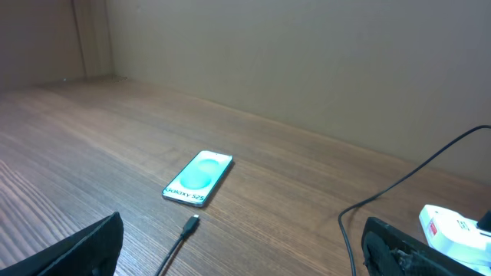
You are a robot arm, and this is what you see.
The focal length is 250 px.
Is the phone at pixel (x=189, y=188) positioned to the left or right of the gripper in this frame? left
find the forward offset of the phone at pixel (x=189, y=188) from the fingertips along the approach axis 24.3 cm
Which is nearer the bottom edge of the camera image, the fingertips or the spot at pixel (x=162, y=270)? the spot at pixel (x=162, y=270)
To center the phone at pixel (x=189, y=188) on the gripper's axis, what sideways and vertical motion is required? left 8.4 cm; down 15.9 cm
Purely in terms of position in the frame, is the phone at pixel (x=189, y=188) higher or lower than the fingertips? higher
